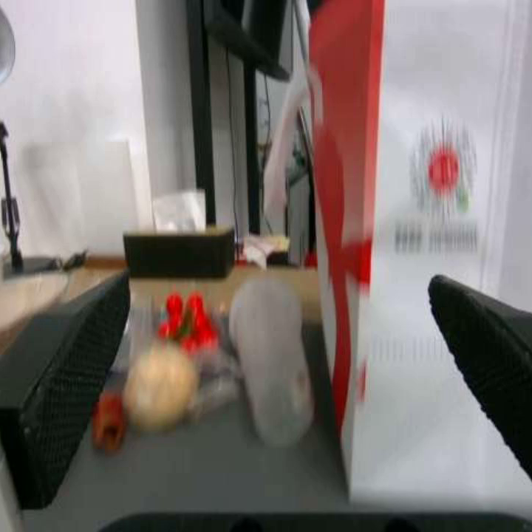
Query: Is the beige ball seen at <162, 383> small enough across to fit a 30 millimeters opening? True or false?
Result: false
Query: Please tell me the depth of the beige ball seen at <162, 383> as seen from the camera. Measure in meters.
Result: I'd say 0.363 meters.
